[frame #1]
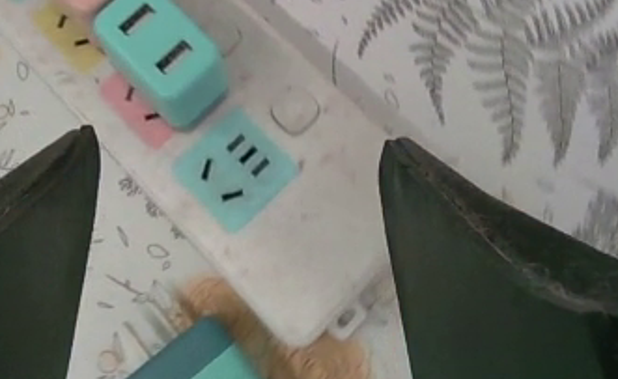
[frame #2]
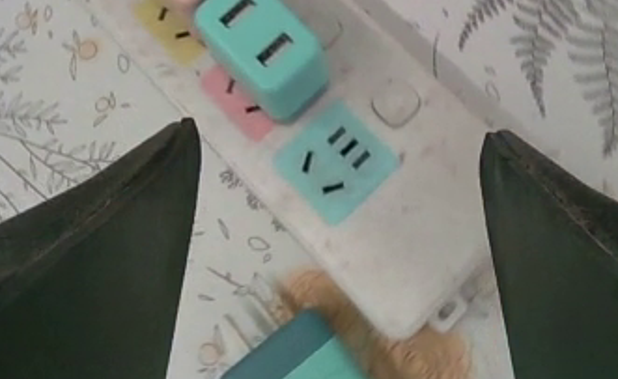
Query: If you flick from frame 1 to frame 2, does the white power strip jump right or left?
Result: right
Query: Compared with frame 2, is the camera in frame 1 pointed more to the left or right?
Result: right
